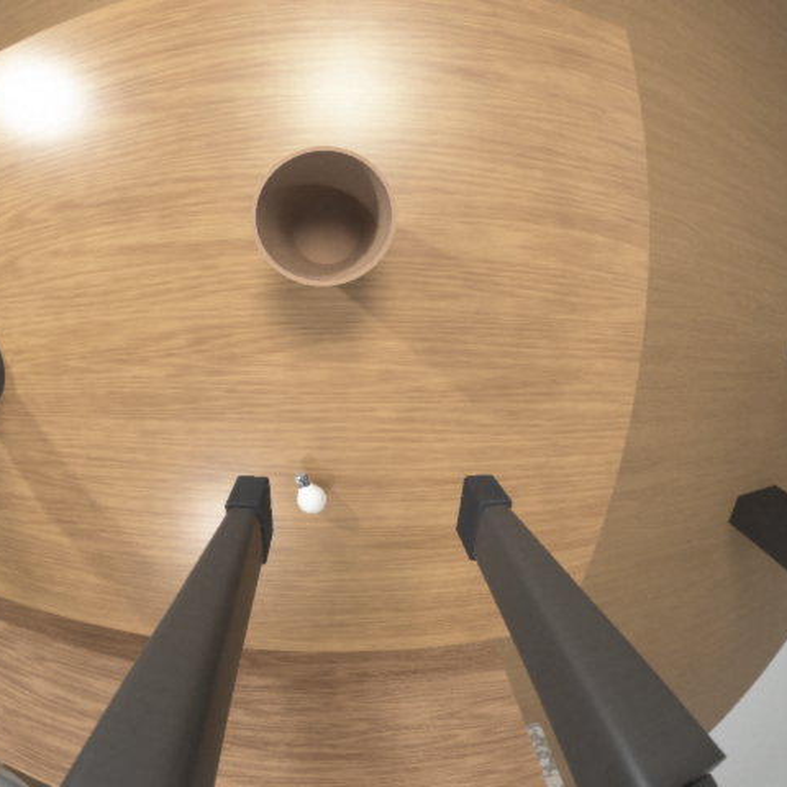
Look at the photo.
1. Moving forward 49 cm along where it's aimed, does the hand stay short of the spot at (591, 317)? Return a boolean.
false
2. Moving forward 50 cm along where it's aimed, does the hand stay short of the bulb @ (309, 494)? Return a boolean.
false
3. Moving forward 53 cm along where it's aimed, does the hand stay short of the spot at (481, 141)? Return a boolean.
false
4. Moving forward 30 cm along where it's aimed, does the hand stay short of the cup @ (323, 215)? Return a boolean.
false
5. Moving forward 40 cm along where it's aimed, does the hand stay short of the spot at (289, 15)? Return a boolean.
false
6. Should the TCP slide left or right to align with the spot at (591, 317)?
right
